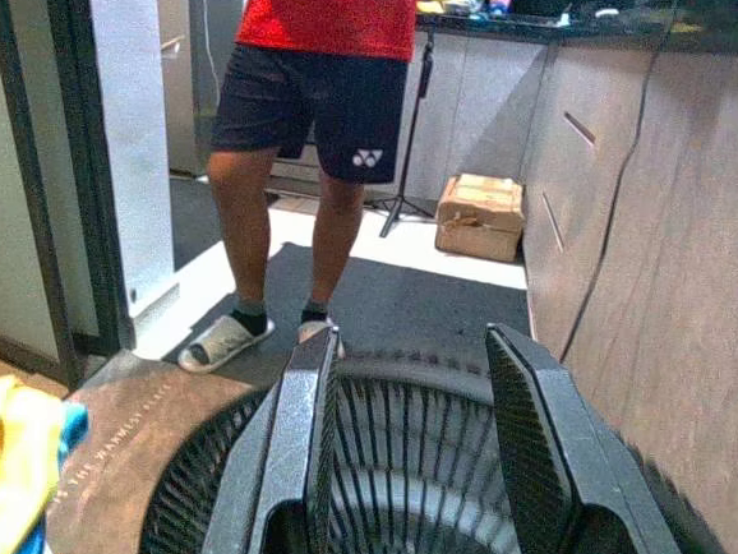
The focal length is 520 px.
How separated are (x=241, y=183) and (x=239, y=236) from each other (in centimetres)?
13.5

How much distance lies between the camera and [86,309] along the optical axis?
3.836 ft

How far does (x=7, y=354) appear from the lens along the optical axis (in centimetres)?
118.5

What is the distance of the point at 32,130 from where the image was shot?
2.951ft

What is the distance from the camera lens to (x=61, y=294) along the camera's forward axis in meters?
1.035

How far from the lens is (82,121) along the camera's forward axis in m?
1.000

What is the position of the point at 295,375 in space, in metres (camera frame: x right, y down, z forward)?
(-0.012, 0.016, 0.086)

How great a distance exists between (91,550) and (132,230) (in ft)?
2.206

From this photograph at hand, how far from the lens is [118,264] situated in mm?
1162

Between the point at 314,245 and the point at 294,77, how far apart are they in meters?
0.408

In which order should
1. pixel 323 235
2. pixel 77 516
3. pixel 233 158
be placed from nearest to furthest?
pixel 77 516
pixel 233 158
pixel 323 235

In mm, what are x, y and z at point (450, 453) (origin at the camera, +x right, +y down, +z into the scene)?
(41, 90, 267)

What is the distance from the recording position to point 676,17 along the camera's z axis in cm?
75.0

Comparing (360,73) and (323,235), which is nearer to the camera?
(360,73)

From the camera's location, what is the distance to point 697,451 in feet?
1.687

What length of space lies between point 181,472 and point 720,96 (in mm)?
680

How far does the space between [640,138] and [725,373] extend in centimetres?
49.7

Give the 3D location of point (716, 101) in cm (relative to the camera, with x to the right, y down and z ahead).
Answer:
(40.6, -20.5, 61.7)

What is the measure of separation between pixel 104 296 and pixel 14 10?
0.584 metres

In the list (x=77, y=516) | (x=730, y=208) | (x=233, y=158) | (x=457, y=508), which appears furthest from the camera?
(x=233, y=158)

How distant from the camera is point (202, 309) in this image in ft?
4.824

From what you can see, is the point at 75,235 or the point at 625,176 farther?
the point at 75,235

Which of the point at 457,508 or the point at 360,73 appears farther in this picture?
the point at 360,73
